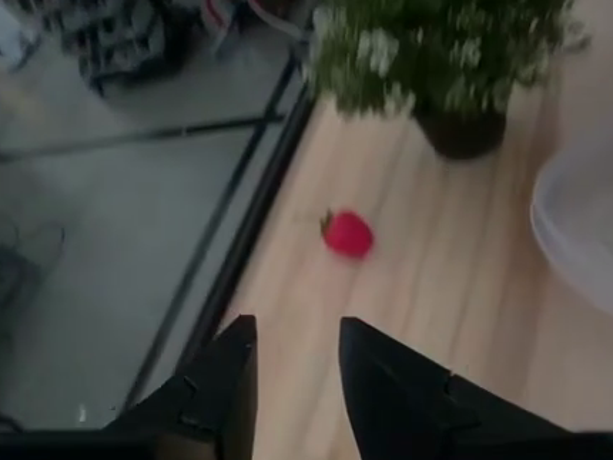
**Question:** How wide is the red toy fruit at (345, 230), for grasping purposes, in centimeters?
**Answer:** approx. 4.5cm

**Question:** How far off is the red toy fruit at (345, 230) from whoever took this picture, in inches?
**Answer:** approx. 16.3in

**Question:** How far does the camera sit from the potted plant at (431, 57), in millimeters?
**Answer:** approx. 303mm

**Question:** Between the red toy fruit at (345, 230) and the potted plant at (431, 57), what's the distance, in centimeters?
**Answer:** approx. 15.8cm

